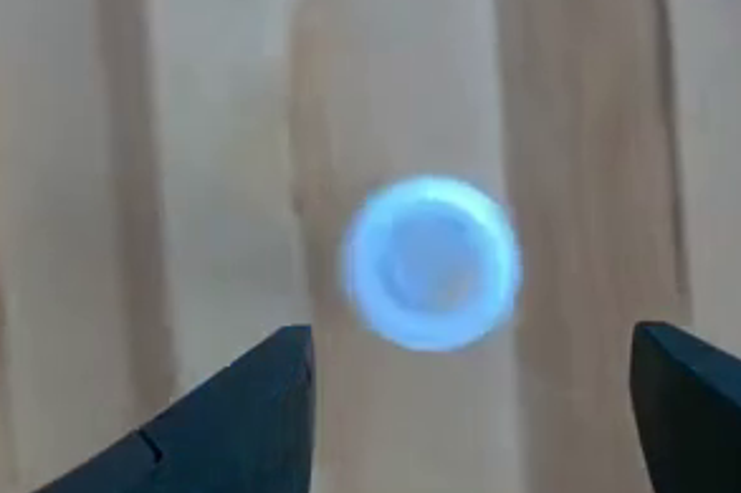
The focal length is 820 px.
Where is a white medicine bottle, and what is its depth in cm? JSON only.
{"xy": [431, 266], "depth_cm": 20.9}
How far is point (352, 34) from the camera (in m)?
0.21
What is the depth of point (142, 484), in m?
0.06
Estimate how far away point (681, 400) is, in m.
0.09
